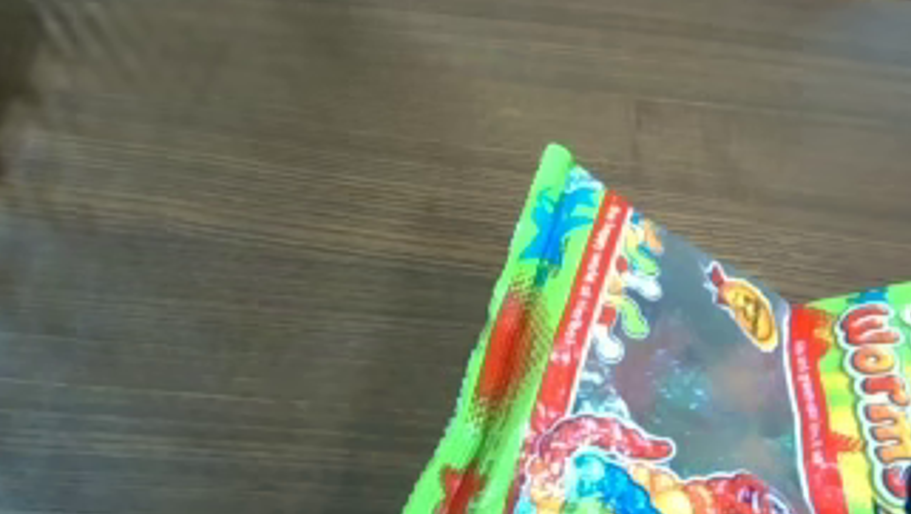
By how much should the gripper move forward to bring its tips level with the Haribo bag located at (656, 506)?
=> 8.1 cm
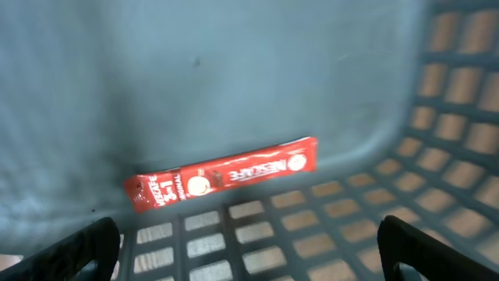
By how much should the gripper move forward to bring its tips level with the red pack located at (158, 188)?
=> 8.8 cm
